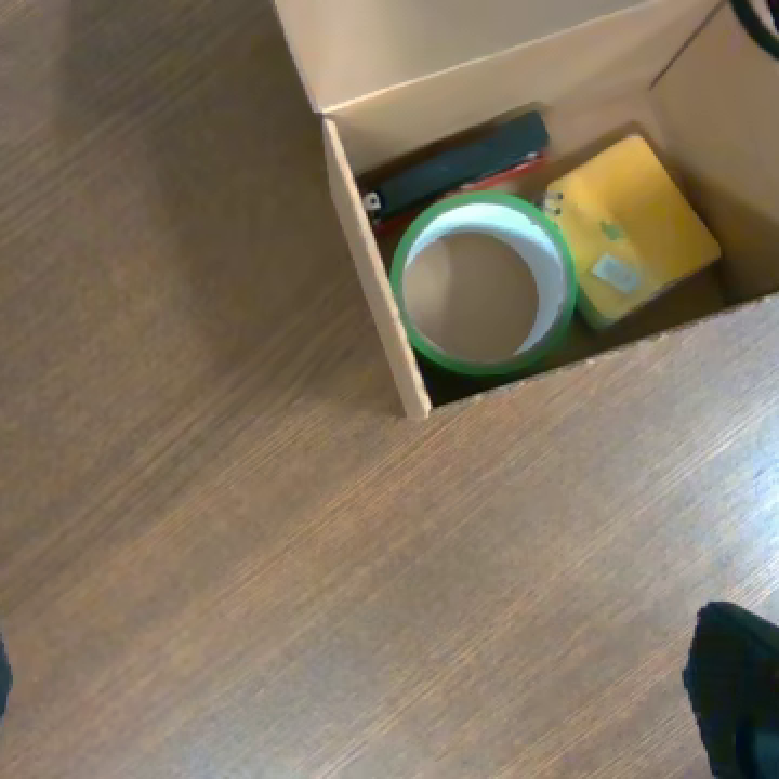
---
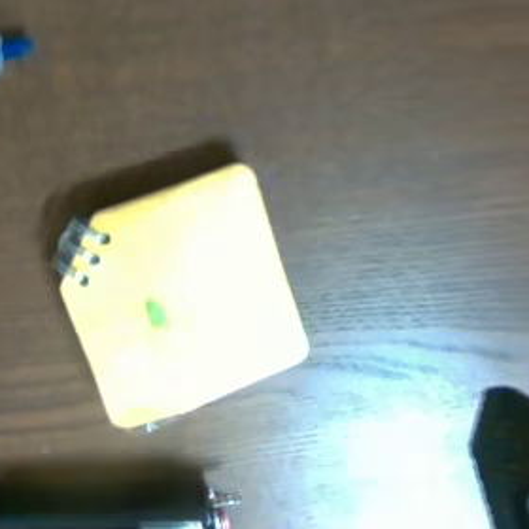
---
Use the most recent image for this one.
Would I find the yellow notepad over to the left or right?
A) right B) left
B)
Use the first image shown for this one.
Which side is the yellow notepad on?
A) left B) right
B)
